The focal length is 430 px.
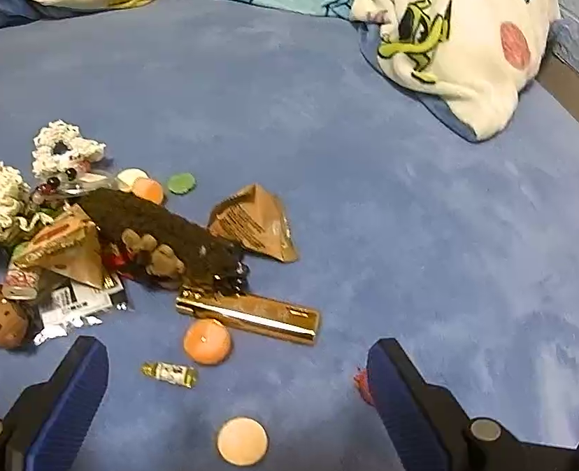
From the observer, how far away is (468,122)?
1.175 ft

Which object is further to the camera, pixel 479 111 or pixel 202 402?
pixel 479 111

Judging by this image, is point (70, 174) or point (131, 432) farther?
point (70, 174)

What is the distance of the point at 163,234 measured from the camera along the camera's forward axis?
23.0cm

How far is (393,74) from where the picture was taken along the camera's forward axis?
0.40m

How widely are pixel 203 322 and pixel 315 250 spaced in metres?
0.09

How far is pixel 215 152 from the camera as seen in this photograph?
0.34m

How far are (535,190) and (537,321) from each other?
0.13 m

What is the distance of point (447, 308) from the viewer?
0.25 metres

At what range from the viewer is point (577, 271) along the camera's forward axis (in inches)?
10.55

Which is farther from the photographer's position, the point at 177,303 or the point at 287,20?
the point at 287,20

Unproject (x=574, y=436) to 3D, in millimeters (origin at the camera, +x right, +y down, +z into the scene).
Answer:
(175, 119, 194)

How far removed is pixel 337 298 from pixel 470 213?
0.13 metres

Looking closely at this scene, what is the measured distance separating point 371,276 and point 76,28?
1.850 ft

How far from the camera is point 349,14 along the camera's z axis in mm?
521

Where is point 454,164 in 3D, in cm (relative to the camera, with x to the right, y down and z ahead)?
(14.0, -5.8, 33.9)

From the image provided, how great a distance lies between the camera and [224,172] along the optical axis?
0.32 meters
